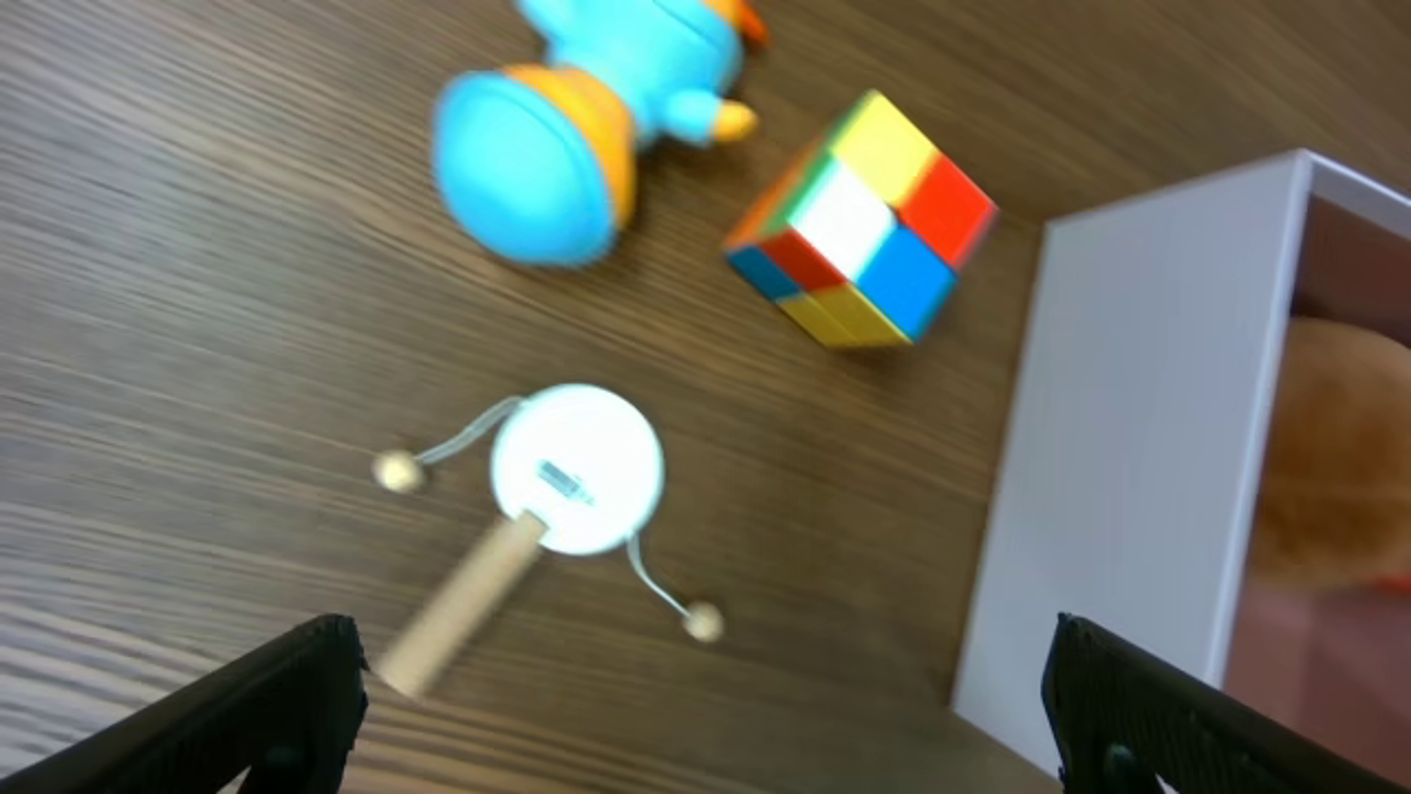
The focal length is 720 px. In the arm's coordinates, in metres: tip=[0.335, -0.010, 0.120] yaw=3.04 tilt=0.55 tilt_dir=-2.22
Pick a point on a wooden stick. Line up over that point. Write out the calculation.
Wooden stick: pixel (481, 581)
Where the gripper would land: (574, 514)
Error right in the picture ≈ -0.026 m
Error up in the picture ≈ -0.017 m
Picture right, in the arm's axes = (cos(yaw), sin(yaw)) = (cos(3.04), sin(3.04)) = (-0.995, 0.101)
Picture up, in the arm's axes = (-sin(yaw), cos(yaw)) = (-0.101, -0.995)
Move = error right * picture right + error up * picture up = -0.026 * (-0.995, 0.101) + (-0.017) * (-0.101, -0.995) = (0.028, 0.014) m
Goal = tip + move = (0.335, -0.010) + (0.028, 0.014) = (0.363, 0.004) m
Distance to move = sqrt(0.028^2 + 0.014^2) = 0.031 m
Lined up before the move (within 0.02 m)? 0.031 >= 0.02, so no
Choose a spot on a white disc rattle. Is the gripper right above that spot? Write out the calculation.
White disc rattle: pixel (576, 459)
Where the gripper would land: (574, 514)
Error right in the picture ≈ 0.000 m
Error up in the picture ≈ 0.016 m
Picture right, in the arm's axes = (cos(yaw), sin(yaw)) = (cos(3.04), sin(3.04)) = (-0.995, 0.101)
Picture up, in the arm's axes = (-sin(yaw), cos(yaw)) = (-0.101, -0.995)
Move = error right * picture right + error up * picture up = 0.000 * (-0.995, 0.101) + 0.016 * (-0.101, -0.995) = (-0.002, -0.016) m
Goal = tip + move = (0.335, -0.010) + (-0.002, -0.016) = (0.333, -0.026) m
Distance to move = sqrt((-0.002)^2 + (-0.016)^2) = 0.016 m
Lined up (within 0.02 m)? 0.016 < 0.02, so yes
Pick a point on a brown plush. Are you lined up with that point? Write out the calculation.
Brown plush: pixel (1330, 541)
Where the gripper would land: (574, 514)
Error right in the picture ≈ 0.223 m
Error up in the picture ≈ -0.007 m
Picture right, in the arm's axes = (cos(yaw), sin(yaw)) = (cos(3.04), sin(3.04)) = (-0.995, 0.101)
Picture up, in the arm's axes = (-sin(yaw), cos(yaw)) = (-0.101, -0.995)
Move = error right * picture right + error up * picture up = 0.223 * (-0.995, 0.101) + (-0.007) * (-0.101, -0.995) = (-0.221, 0.029) m
Goal = tip + move = (0.335, -0.010) + (-0.221, 0.029) = (0.114, 0.019) m
Distance to move = sqrt((-0.221)^2 + 0.029^2) = 0.223 m
Lined up (within 0.02 m)? 0.223 >= 0.02, so no
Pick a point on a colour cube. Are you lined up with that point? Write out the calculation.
Colour cube: pixel (854, 239)
Where the gripper would land: (574, 514)
Error right in the picture ≈ 0.069 m
Error up in the picture ≈ 0.078 m
Picture right, in the arm's axes = (cos(yaw), sin(yaw)) = (cos(3.04), sin(3.04)) = (-0.995, 0.101)
Picture up, in the arm's axes = (-sin(yaw), cos(yaw)) = (-0.101, -0.995)
Move = error right * picture right + error up * picture up = 0.069 * (-0.995, 0.101) + 0.078 * (-0.101, -0.995) = (-0.077, -0.071) m
Goal = tip + move = (0.335, -0.010) + (-0.077, -0.071) = (0.258, -0.081) m
Distance to move = sqrt((-0.077)^2 + (-0.071)^2) = 0.105 m
Lined up (within 0.02 m)? 0.105 >= 0.02, so no
